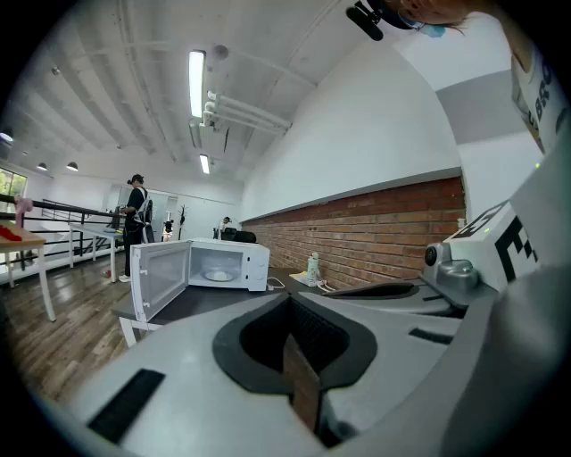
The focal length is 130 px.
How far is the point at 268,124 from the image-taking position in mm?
1848

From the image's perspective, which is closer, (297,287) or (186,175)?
(297,287)

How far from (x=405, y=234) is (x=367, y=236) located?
0.244 meters

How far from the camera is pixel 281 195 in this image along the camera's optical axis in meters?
1.757

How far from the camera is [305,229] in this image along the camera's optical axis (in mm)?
1422

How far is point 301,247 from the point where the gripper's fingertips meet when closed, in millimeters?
1350

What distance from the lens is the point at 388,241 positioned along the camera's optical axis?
67.9 centimetres

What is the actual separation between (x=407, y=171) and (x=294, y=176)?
3.831ft

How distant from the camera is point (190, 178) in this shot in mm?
4193

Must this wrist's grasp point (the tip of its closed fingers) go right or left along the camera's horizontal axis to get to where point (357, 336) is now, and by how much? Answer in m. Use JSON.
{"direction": "right", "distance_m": 0.025}

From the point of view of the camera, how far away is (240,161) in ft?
12.065

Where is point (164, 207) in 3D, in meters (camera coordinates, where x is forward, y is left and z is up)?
(3.764, 4.252, 0.670)

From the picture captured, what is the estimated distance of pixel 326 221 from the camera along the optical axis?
46.01 inches

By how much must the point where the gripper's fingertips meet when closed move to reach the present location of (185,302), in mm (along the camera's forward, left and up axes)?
(353, 449, -277)

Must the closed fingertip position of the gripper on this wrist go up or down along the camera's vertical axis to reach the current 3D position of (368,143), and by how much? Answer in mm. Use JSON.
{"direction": "up", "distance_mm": 573}

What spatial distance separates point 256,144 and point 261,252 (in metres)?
3.027

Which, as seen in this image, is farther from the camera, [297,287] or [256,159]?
[256,159]

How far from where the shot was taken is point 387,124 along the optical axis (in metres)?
0.554

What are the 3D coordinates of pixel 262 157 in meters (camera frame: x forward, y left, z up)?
(3.098, 0.580, 1.709)

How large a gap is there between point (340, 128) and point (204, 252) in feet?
4.645

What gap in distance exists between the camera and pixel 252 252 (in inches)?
29.32

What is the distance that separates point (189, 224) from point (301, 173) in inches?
179.32

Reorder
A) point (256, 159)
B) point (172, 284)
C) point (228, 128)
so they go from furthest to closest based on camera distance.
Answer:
1. point (256, 159)
2. point (228, 128)
3. point (172, 284)

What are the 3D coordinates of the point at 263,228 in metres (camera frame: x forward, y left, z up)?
(2.620, 0.443, -0.045)

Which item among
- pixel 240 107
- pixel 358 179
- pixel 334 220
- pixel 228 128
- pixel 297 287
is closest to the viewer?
pixel 358 179

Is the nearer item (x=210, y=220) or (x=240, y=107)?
(x=240, y=107)

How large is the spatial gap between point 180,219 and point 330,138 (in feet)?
16.710
